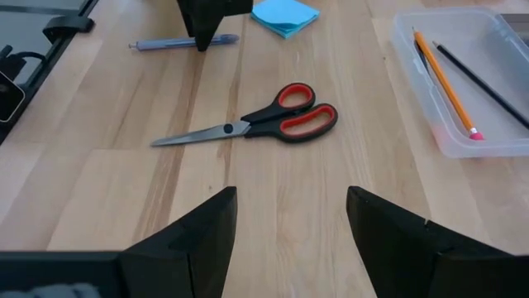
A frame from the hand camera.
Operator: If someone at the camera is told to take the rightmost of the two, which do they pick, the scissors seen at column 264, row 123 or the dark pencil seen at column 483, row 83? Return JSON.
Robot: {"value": "the dark pencil"}
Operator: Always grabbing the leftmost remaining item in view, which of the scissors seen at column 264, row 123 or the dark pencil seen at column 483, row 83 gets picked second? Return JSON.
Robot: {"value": "the dark pencil"}
